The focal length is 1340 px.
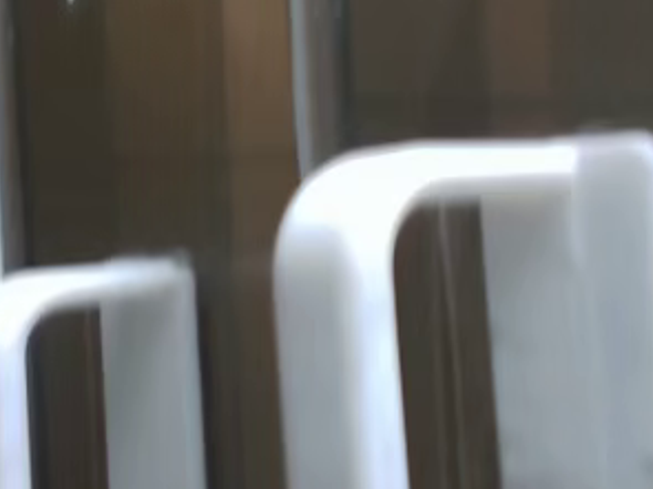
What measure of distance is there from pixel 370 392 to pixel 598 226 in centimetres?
3.7

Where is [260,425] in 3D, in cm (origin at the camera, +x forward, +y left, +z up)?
(19.5, 1.0, -2.6)

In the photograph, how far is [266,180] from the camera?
19.6cm

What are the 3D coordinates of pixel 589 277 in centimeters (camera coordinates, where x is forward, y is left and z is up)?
(14.4, -2.8, -0.3)

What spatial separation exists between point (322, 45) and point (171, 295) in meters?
0.048

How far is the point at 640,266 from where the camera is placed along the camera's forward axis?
14.1 centimetres

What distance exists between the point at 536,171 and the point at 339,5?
0.045 m

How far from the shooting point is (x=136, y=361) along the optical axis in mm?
201

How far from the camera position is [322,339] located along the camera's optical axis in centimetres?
12.2

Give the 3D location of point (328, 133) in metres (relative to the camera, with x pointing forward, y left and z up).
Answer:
(0.174, 0.000, 0.014)

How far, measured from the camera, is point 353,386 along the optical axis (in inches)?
4.74

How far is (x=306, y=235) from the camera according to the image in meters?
0.123

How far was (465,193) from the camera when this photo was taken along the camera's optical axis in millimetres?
135

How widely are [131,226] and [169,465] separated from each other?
0.041 m

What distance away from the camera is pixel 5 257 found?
233 mm

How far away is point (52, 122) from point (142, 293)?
49mm

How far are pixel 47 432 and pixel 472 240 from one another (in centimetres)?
7.4

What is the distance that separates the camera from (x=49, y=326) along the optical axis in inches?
7.37
